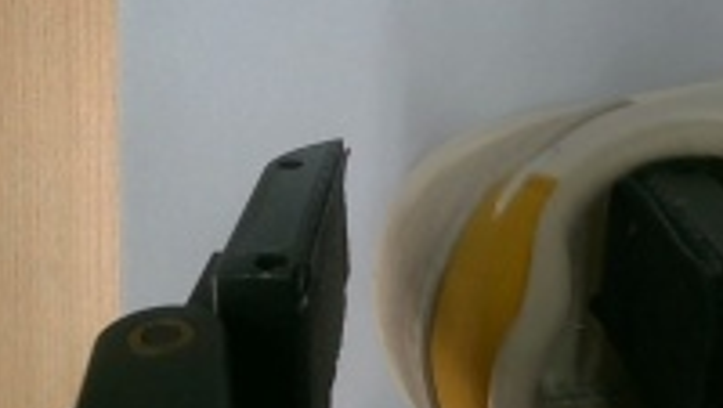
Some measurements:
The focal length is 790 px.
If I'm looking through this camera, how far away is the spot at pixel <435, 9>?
142 millimetres or so.
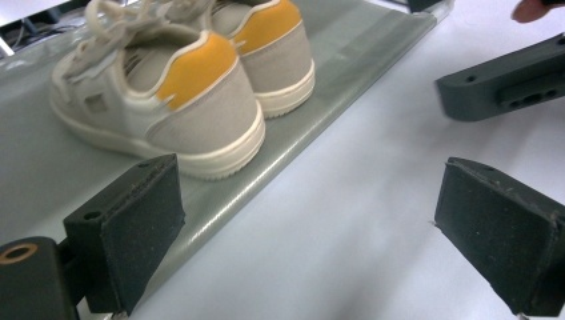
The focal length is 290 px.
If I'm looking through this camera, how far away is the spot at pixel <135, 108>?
135 millimetres or so.
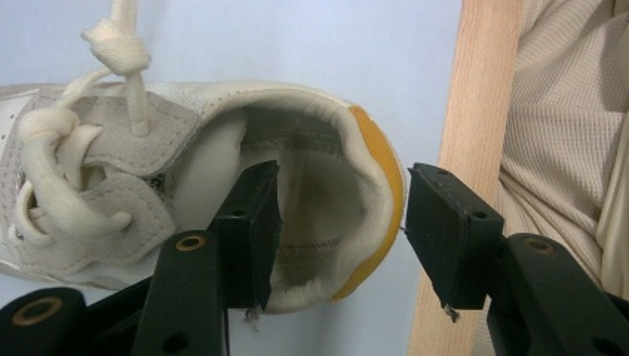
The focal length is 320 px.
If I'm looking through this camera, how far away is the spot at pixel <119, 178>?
81 millimetres or so.
